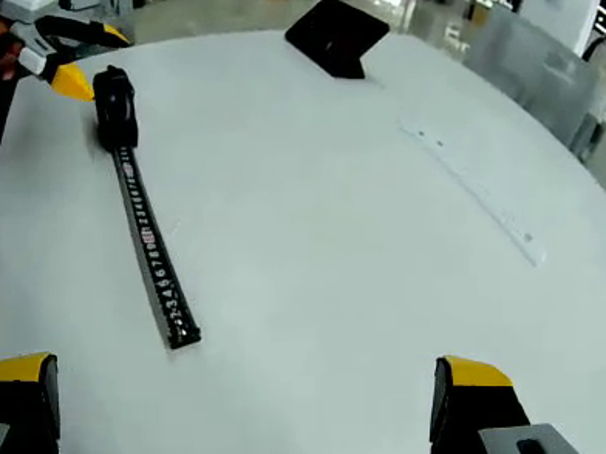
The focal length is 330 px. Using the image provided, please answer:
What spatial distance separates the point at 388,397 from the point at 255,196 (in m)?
0.221

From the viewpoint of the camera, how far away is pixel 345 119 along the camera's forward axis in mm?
433

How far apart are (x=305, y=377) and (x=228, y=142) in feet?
0.865

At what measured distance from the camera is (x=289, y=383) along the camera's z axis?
22.1 centimetres

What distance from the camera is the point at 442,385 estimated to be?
0.324 ft

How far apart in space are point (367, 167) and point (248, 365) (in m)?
0.258

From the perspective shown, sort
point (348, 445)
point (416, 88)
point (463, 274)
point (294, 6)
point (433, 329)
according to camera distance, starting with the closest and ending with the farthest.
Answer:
point (348, 445)
point (433, 329)
point (463, 274)
point (416, 88)
point (294, 6)

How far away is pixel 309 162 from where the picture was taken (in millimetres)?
364

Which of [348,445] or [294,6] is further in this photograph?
[294,6]

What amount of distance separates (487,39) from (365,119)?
0.800 metres

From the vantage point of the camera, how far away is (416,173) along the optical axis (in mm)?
392

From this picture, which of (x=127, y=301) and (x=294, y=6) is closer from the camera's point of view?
(x=127, y=301)

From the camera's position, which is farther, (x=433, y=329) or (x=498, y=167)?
(x=498, y=167)

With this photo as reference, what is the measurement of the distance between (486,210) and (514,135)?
0.293m

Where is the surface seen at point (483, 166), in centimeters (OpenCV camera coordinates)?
(27.9, -8.4, 44.1)

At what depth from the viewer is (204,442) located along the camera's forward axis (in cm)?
18.2

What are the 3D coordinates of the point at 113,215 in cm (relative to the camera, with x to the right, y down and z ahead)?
(-17.6, -0.8, 27.0)

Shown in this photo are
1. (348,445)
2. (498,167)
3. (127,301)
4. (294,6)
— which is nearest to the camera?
(348,445)

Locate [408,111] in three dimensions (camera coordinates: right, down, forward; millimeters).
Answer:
(176, -179, 486)

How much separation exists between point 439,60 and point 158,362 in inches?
33.29

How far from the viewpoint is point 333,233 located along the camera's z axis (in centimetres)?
31.1

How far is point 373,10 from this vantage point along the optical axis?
3.379 meters

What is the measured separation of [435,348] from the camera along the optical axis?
259mm
